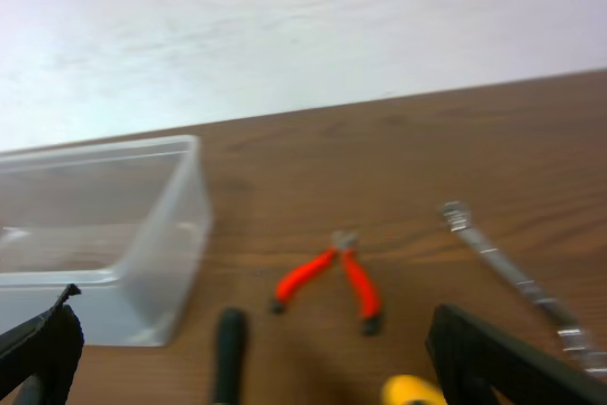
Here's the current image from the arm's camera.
(1) Which side should the gripper move toward to decrease its distance from the container at <87, 215>?
Solution: left
(2) So to get the container at <87, 215> to the wrench at <596, 361>, are we moving it closer to the camera or farther from the camera?
Solution: closer
(3) Hey, the gripper's getting a bit close to the wrench at <596, 361> — which way should it scoot sideways to line up?
Solution: right
(4) Hey, if I want the gripper to keep clear of the wrench at <596, 361>, should it head down or up in the picture?
Solution: up
(5) quick one: in the image, would the container at <87, 215> go down or up to get to the wrench at <596, 361>?
Solution: down
